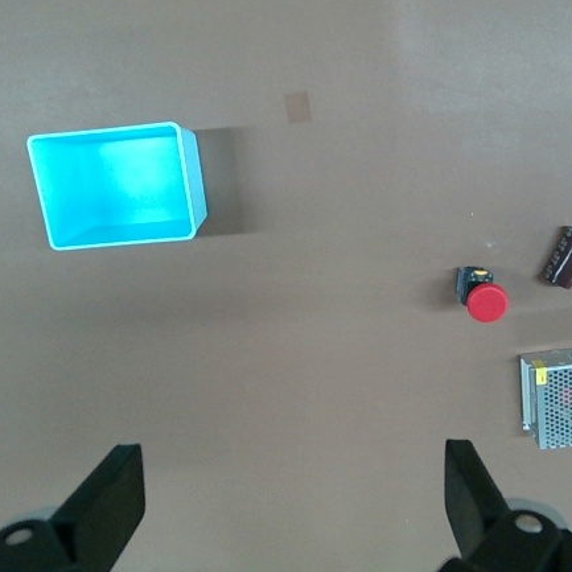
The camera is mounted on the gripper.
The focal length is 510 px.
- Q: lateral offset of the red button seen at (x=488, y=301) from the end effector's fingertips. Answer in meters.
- For the red button seen at (x=488, y=301): 0.161 meters right.
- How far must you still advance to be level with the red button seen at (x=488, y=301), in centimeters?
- About 32.4 centimeters, forward only.
